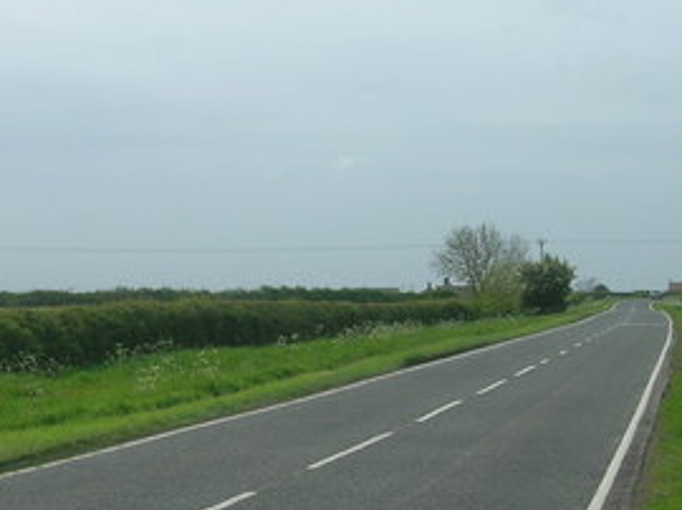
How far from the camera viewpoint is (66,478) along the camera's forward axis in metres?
14.4

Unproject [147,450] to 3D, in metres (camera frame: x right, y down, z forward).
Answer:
(-2.52, 2.56, 17.24)

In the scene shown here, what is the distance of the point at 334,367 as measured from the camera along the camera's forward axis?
1461 inches

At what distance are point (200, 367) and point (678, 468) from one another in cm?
2130

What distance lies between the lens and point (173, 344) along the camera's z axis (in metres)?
45.7

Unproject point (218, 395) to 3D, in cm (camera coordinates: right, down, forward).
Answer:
(-254, 291, 2747)

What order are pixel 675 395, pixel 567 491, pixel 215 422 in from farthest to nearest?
pixel 675 395 > pixel 215 422 > pixel 567 491

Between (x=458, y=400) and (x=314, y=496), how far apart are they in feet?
41.0

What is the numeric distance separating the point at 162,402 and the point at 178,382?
3752mm

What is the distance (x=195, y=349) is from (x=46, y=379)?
1508 cm

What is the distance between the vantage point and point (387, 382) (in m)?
30.9

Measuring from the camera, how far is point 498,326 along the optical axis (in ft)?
247

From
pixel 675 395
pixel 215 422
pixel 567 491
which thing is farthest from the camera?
pixel 675 395

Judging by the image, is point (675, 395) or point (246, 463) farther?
point (675, 395)

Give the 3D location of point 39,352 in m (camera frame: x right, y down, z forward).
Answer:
(-8.06, 2.61, 35.26)

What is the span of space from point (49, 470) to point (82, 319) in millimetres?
24361

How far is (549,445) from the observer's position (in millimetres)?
17589

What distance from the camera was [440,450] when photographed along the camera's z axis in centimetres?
1686

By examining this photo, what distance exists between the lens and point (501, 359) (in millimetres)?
40643

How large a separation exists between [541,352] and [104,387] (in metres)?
20.1

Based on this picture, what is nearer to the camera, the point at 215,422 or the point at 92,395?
the point at 215,422

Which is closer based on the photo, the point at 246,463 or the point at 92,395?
the point at 246,463

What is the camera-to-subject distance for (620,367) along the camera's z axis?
35.8 meters
